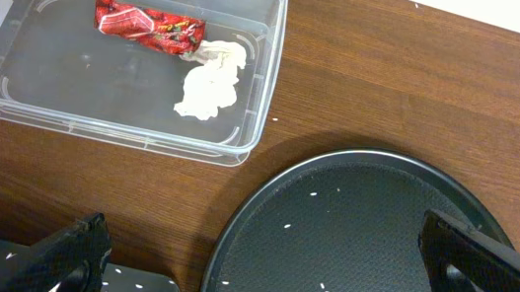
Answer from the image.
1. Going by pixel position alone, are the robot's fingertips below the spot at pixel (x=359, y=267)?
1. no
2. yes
1. no
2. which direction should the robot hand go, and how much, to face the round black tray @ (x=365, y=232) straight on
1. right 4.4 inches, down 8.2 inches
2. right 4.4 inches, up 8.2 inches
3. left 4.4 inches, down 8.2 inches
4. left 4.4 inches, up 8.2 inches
1. right 4.4 inches, down 8.2 inches
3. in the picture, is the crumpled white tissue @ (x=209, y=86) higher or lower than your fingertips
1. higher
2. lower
1. higher
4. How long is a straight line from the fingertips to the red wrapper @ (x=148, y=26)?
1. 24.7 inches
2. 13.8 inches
2. 13.8 inches
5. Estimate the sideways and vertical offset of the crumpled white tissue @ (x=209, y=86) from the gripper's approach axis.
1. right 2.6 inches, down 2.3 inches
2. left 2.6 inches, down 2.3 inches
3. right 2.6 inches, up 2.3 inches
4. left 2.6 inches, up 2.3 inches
2. left 2.6 inches, down 2.3 inches
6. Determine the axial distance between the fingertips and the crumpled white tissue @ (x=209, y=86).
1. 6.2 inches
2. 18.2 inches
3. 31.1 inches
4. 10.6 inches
4. 10.6 inches
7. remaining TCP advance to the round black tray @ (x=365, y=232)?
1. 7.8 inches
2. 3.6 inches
1. 7.8 inches
